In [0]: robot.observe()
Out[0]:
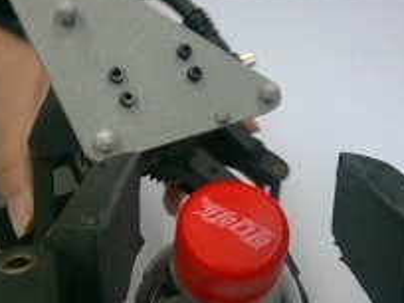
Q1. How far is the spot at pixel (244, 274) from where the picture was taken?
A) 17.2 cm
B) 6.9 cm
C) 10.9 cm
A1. C) 10.9 cm

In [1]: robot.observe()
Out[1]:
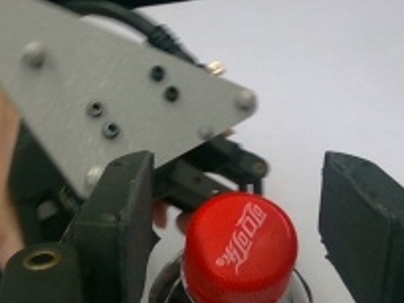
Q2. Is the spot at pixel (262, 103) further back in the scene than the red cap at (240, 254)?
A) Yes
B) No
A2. A) Yes

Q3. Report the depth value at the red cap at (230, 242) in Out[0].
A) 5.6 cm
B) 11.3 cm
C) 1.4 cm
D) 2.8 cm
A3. B) 11.3 cm

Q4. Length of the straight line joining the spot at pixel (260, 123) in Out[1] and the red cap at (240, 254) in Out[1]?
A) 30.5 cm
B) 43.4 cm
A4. A) 30.5 cm

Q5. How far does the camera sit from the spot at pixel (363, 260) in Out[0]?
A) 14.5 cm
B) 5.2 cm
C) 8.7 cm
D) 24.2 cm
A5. C) 8.7 cm

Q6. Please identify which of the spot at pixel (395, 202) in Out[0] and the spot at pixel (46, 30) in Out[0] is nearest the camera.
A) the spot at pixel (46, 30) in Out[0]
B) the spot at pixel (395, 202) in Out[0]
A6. B) the spot at pixel (395, 202) in Out[0]

